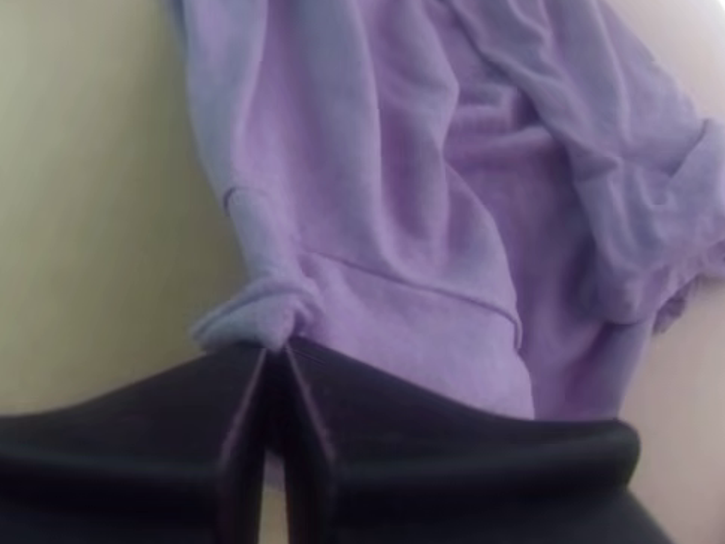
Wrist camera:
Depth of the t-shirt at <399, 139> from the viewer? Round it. It's 8 inches away.
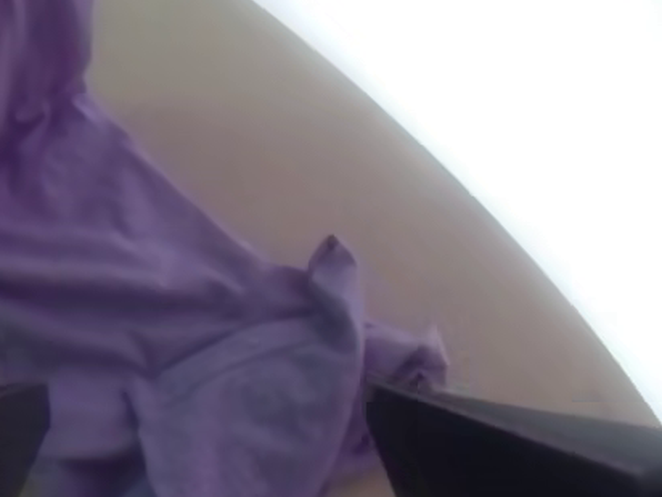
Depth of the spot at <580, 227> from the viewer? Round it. It's 17 inches away.
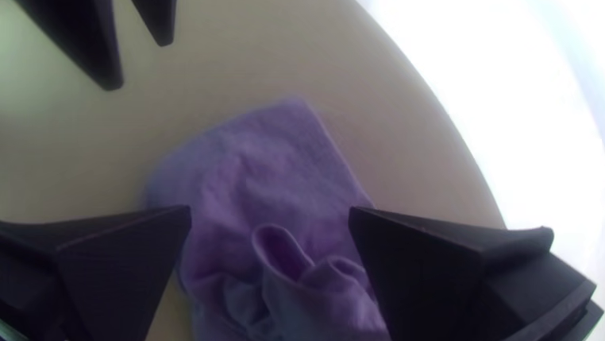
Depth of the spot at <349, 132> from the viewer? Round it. It's 10 inches away.
